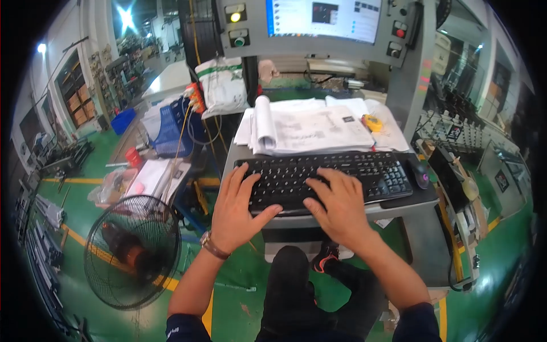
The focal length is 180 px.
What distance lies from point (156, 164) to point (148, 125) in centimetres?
24.1

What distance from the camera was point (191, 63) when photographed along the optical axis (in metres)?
0.632

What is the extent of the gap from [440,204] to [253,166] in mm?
1169

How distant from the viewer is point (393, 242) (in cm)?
115.5

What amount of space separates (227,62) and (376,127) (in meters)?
0.657

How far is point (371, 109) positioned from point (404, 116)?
140 millimetres

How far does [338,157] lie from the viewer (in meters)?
0.414

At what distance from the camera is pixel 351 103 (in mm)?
614

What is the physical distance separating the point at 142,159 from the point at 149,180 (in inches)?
9.49

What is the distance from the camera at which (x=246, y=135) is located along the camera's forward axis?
49.3cm

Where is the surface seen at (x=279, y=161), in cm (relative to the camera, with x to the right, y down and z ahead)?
(0.4, -2.5, 41.3)

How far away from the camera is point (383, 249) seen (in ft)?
0.856

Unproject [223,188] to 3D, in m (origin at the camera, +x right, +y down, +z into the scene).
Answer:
(-0.110, 0.033, 0.344)

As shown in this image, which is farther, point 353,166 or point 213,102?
point 213,102

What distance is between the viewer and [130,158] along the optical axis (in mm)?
748

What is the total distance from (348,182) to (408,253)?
138.0 centimetres

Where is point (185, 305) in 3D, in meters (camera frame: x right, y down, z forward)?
(-0.208, 0.297, 0.268)

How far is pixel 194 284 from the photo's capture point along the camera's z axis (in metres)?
0.271

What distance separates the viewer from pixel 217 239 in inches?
11.58
